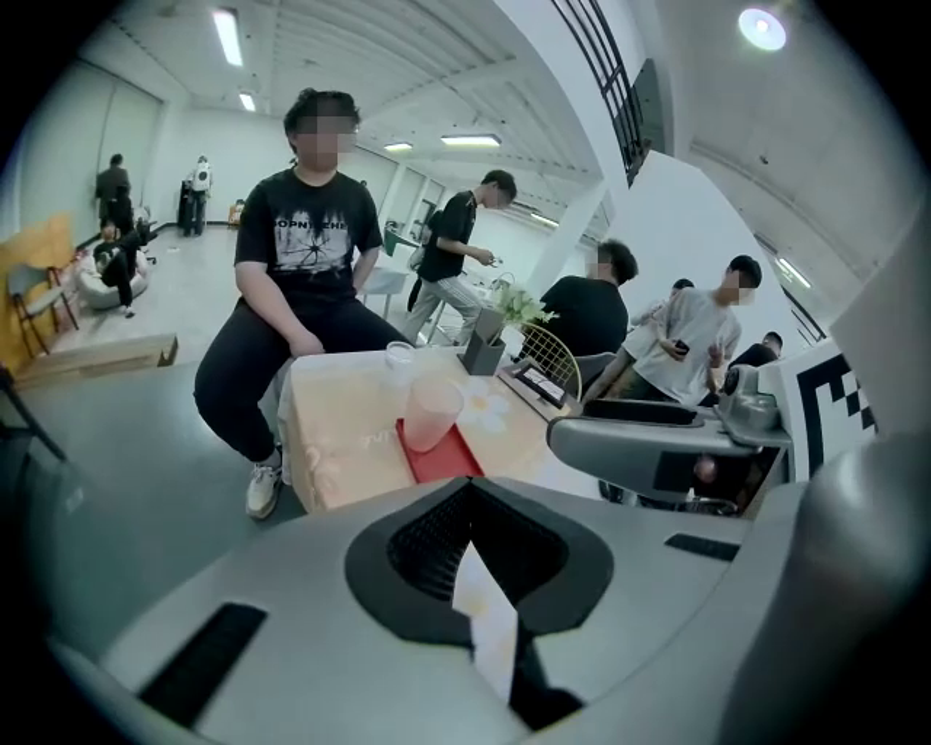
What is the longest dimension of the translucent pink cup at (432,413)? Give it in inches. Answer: ~4.7 inches
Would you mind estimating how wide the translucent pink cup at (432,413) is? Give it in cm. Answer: ~6.7 centimeters
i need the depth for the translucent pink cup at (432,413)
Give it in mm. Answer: ~267 millimeters
